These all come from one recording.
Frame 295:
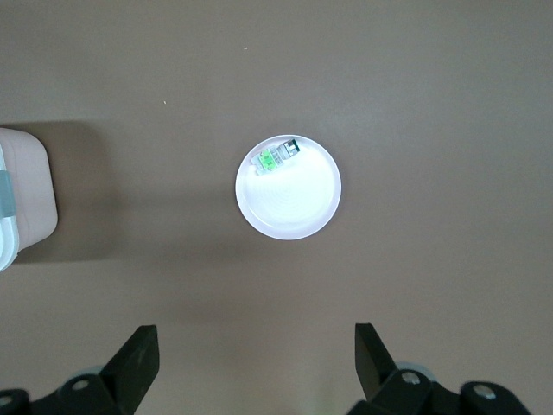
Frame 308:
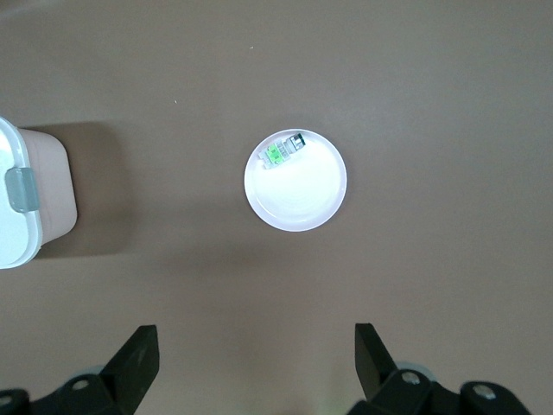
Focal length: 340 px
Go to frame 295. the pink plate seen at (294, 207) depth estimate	60.8 centimetres
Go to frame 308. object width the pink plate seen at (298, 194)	18.7 centimetres
